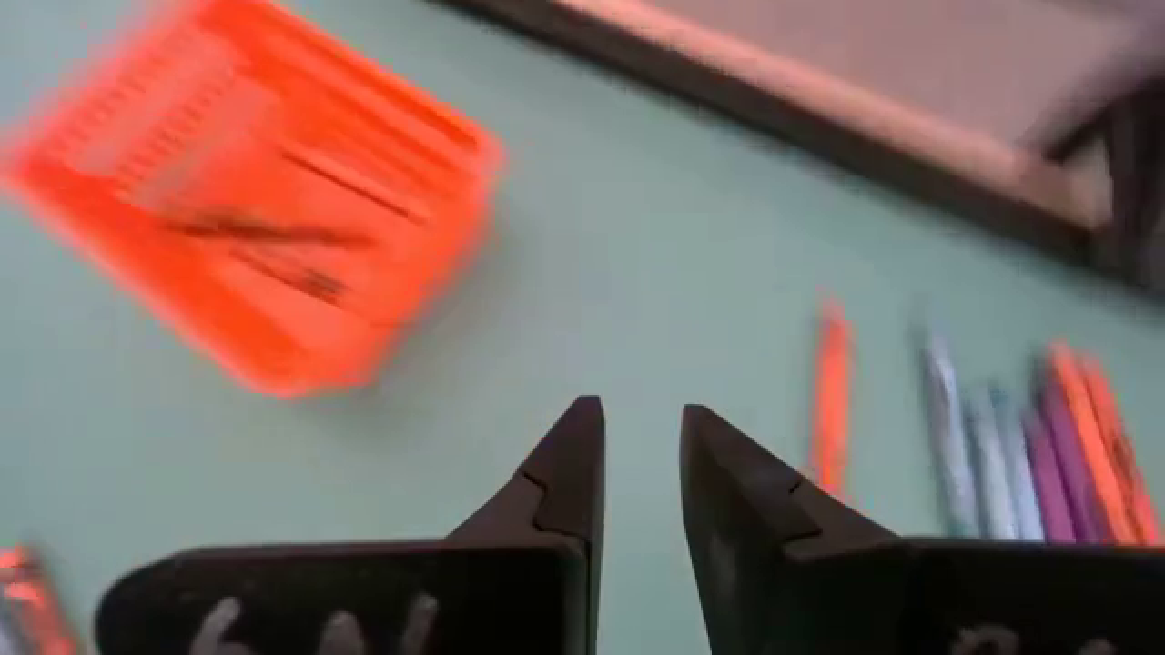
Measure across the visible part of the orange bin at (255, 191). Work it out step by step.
Actual size: about 12.1 cm
Edges: (152, 305), (357, 52)
Size in the image = sqrt((357 - 152)^2 + (305 - 52)^2) = 326 px
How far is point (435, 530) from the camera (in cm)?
22.4
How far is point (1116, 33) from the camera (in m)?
0.276
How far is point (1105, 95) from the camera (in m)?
0.236
